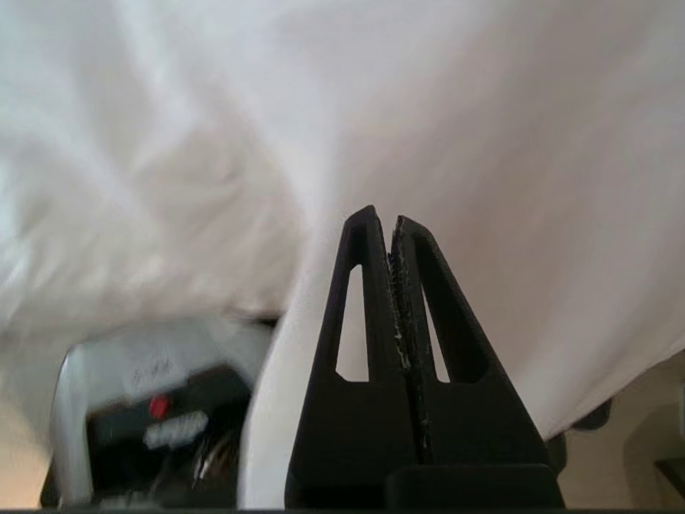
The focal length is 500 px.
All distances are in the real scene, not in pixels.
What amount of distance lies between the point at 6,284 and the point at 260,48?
0.824ft

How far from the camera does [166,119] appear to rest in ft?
0.91

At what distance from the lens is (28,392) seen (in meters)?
1.06

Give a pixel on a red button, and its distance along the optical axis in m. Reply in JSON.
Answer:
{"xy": [160, 412], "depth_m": 0.704}

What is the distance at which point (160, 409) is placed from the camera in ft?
2.31

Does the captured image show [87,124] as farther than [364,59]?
Yes

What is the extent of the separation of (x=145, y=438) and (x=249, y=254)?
527mm

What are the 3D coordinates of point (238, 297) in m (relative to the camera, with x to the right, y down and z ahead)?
(-0.076, 0.030, 0.363)

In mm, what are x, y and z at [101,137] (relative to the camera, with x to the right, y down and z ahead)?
(-140, -70, 287)

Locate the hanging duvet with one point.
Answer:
[474, 91]

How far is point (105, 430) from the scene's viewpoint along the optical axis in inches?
28.61

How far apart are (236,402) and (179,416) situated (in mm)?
93

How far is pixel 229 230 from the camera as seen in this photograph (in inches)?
11.77

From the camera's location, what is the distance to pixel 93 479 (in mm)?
741

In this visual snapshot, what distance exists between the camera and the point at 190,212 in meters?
0.29

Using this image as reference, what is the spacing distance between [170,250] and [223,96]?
0.10 metres

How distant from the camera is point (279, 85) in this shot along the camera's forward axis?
25.0 centimetres

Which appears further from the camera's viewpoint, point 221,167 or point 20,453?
point 20,453

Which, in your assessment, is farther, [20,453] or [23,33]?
[20,453]
